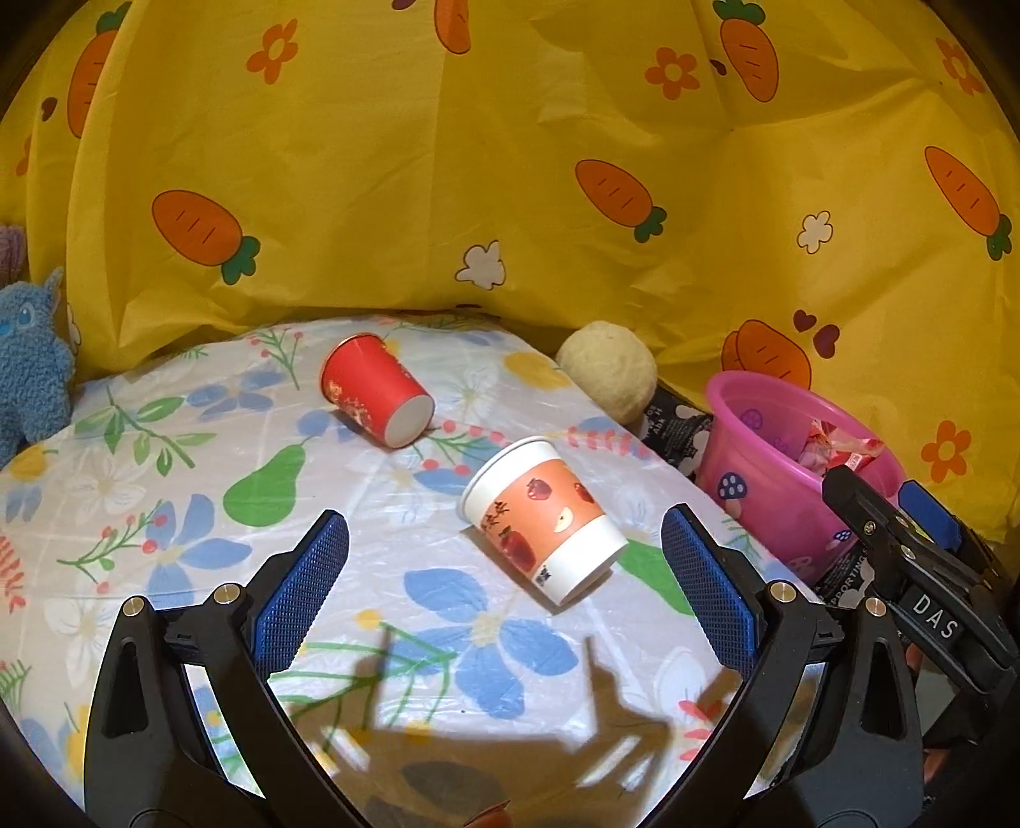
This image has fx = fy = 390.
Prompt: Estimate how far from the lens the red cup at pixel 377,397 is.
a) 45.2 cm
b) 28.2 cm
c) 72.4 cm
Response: b)

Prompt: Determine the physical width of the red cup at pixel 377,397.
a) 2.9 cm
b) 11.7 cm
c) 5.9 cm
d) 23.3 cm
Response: c)

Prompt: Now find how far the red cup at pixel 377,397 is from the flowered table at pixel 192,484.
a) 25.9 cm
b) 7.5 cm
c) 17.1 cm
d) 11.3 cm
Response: c)

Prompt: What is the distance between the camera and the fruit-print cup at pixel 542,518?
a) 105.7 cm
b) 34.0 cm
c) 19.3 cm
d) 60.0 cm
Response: c)

